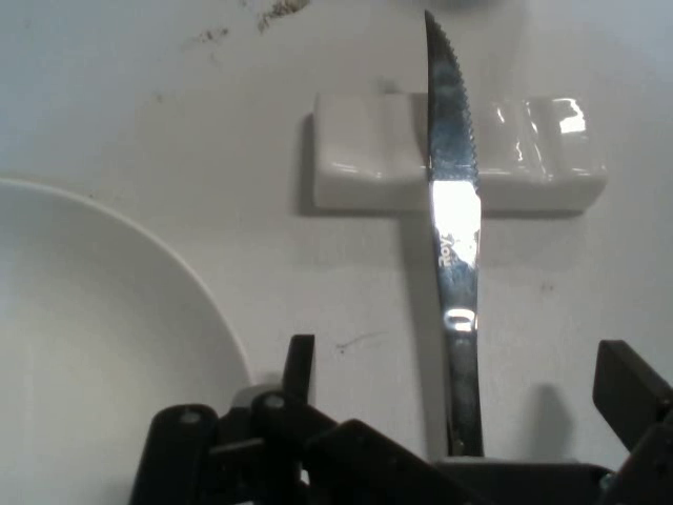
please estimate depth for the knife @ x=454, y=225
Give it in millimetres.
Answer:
Approx. 218 millimetres.
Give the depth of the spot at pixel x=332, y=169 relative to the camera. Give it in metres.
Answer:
Approx. 0.220 metres.
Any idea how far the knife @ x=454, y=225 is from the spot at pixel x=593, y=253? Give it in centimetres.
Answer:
Approx. 6.1 centimetres.
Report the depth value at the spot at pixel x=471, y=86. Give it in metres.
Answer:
Approx. 0.266 metres.
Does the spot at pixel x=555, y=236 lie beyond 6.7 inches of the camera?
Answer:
Yes.
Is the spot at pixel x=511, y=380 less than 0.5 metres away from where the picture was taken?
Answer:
Yes.
